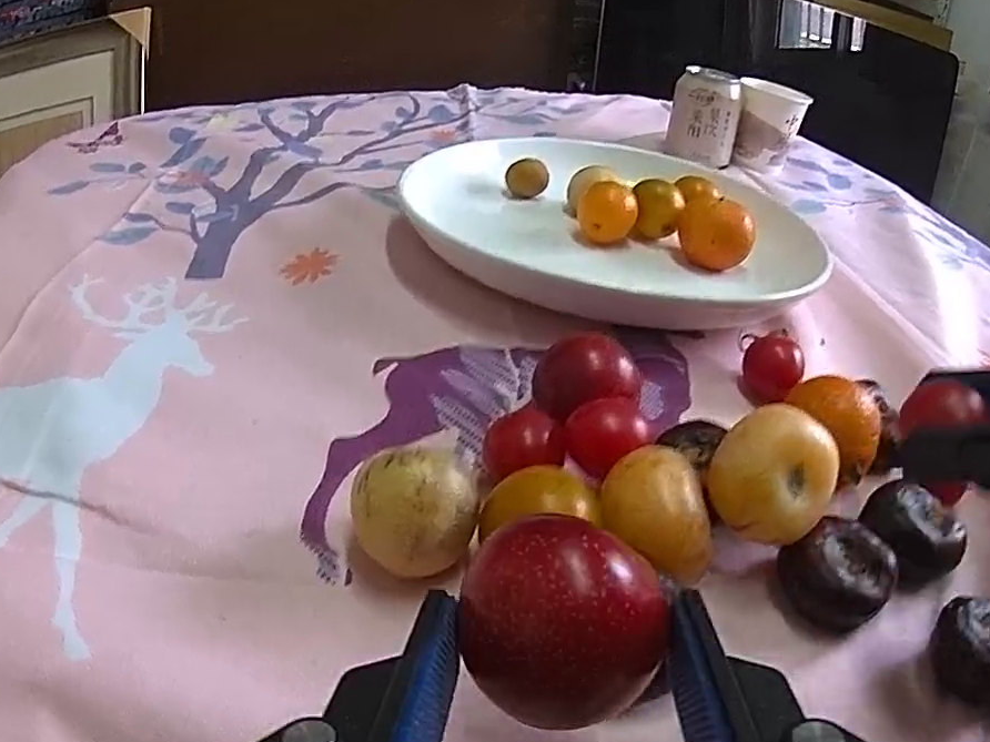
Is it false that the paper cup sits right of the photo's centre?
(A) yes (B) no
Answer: (B) no
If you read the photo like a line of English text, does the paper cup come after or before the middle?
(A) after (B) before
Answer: (A) after
